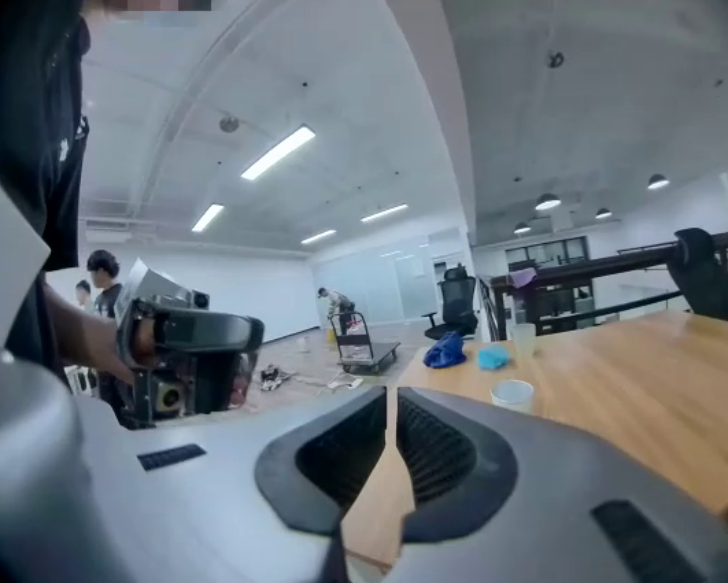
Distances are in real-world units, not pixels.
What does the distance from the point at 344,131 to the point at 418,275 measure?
4.03 metres

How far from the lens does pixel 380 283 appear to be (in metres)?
6.15

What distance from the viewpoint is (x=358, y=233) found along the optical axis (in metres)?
6.43

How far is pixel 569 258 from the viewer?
430.9 centimetres

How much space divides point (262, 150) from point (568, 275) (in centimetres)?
418.4

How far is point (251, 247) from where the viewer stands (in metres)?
5.41

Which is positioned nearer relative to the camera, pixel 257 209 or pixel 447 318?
pixel 447 318

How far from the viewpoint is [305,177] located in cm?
399.8

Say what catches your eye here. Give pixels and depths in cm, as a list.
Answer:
- cup (510, 391): 30.0 cm

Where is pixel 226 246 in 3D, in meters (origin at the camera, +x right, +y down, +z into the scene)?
(-3.541, -1.122, 4.771)

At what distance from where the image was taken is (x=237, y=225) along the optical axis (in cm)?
516.8

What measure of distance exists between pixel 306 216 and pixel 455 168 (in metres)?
4.94

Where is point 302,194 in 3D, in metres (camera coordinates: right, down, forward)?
(-1.534, -2.343, 4.641)

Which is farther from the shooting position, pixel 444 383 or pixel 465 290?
pixel 465 290

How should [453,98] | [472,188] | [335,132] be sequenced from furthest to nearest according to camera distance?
[335,132]
[472,188]
[453,98]

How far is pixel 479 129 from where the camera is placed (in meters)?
2.45

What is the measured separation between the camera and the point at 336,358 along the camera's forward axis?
349.8cm

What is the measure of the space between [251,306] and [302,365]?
117.88 inches
